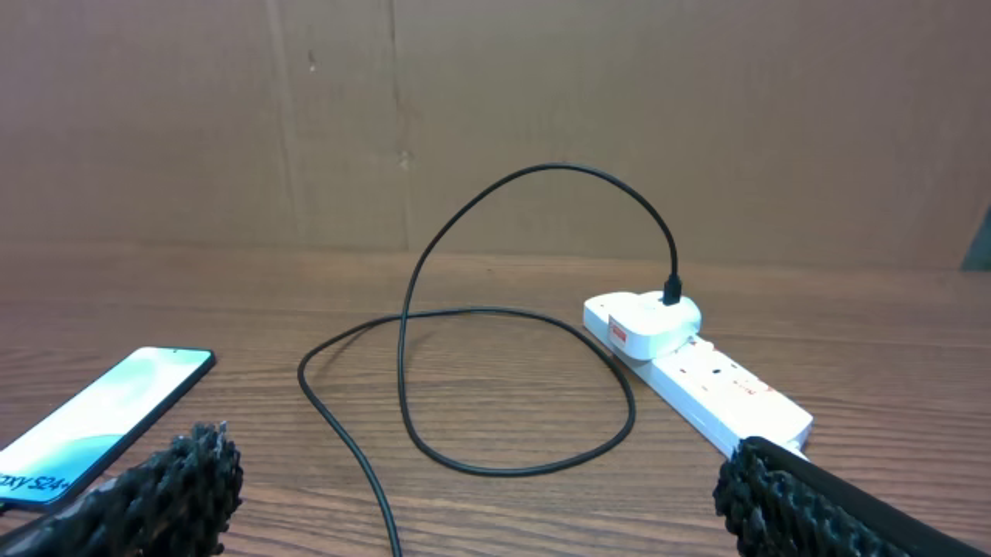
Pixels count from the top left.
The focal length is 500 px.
Which is closer to the gripper's fingertips, the socket @ (720, 390) or the phone @ (93, 418)? Reply in plain English.

The closer one is the socket.

What's the lateral misalignment of the white adapter @ (643, 324) relative to the jaws? Reply in plain English.

Should be 11.5 cm to the right.

Tool tip moves 10 cm along its heading. Still short of the white adapter @ (643, 324) afterwards?

yep

